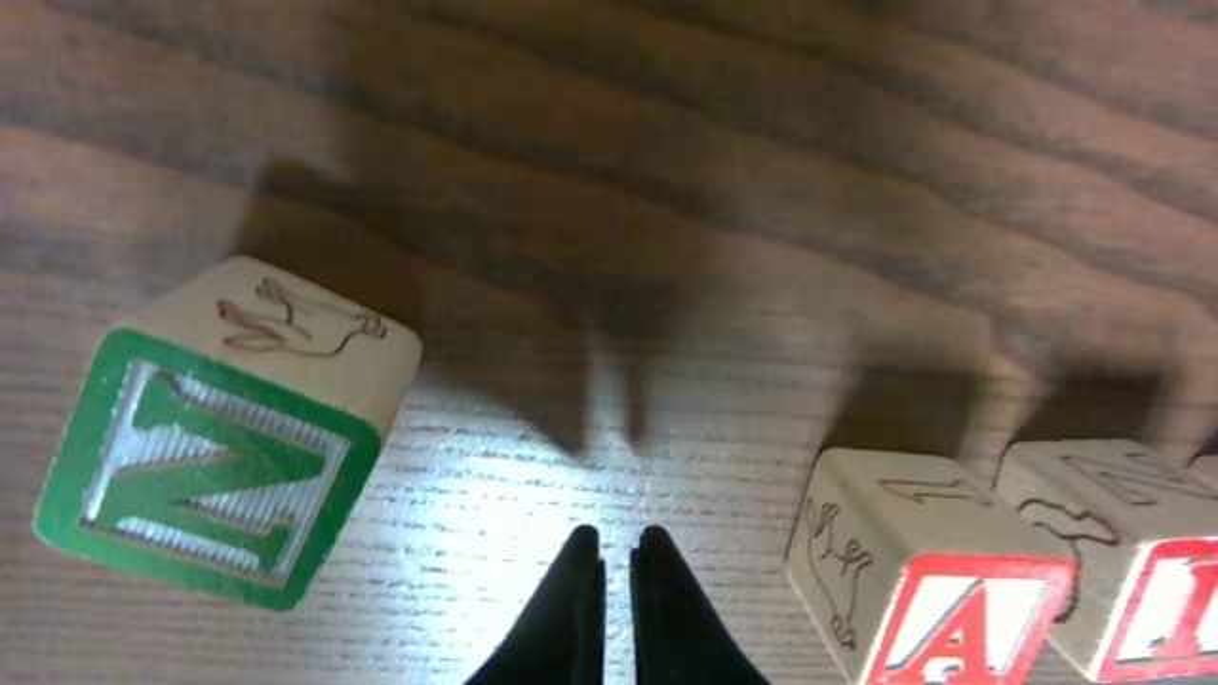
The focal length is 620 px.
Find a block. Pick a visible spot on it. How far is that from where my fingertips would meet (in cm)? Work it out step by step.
Where the fingertips would meet: pixel (607, 561), depth ≈ 9.5 cm
Block: pixel (248, 381), depth ≈ 6.6 cm
Forward = object depth - fingertip depth = 6.6 - 9.5 = -2.9 cm
Right of the fingertips ≈ -3.8 cm
Down from the fingertips ≈ -3.0 cm
Straight-line distance = √(forward² + right² + down²) = √((-2.9)² + (-3.8)² + (-3.0)²) = 5.6 cm
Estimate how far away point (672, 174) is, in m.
0.09
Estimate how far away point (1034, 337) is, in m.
0.11
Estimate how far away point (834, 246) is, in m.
0.10
